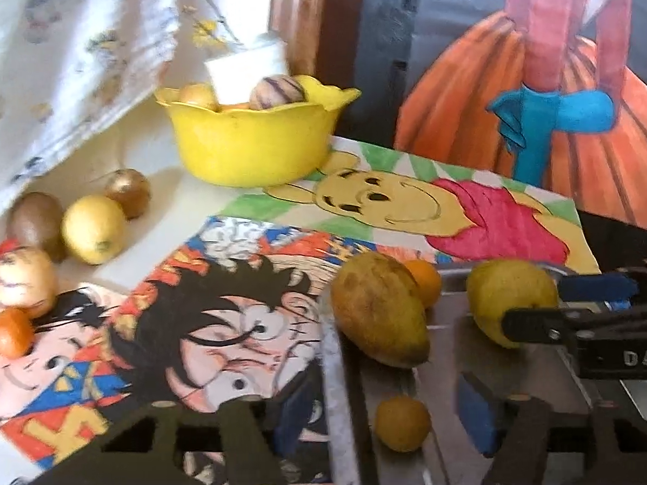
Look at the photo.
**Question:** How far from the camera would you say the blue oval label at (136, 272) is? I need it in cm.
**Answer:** blue oval label not found

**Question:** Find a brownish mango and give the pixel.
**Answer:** (379, 315)

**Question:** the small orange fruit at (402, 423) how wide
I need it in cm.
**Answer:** 2.8 cm

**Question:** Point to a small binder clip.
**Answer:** can't see any small binder clip

